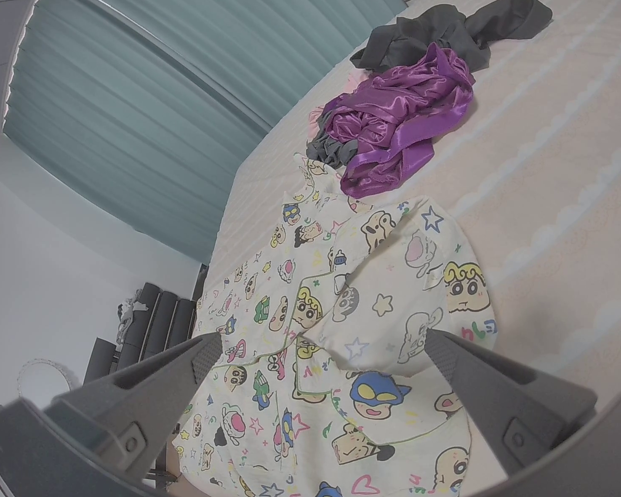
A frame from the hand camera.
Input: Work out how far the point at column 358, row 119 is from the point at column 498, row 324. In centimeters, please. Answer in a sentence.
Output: Between the point at column 358, row 119 and the point at column 498, row 324, the distance is 33.2 centimeters.
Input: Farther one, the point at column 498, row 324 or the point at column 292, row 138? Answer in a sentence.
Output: Seen from the camera, of the point at column 498, row 324 and the point at column 292, row 138 the further one is the point at column 292, row 138.
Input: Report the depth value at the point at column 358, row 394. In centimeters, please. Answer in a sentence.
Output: The camera's distance to the point at column 358, row 394 comes out to 14.5 centimeters.
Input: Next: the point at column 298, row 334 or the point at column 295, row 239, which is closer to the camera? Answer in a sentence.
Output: Of the point at column 298, row 334 and the point at column 295, row 239, the shallower in depth is the point at column 298, row 334.
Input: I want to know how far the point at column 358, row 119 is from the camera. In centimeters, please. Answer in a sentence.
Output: Along the camera's viewing axis, the point at column 358, row 119 is 31.3 centimeters out.
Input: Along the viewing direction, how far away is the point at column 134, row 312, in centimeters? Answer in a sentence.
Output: Seen from the camera, the point at column 134, row 312 lies at a depth of 152.2 centimeters.
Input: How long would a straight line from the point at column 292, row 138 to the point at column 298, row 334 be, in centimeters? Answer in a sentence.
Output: A string stretched from the point at column 292, row 138 to the point at column 298, row 334 would measure 67.9 centimeters.
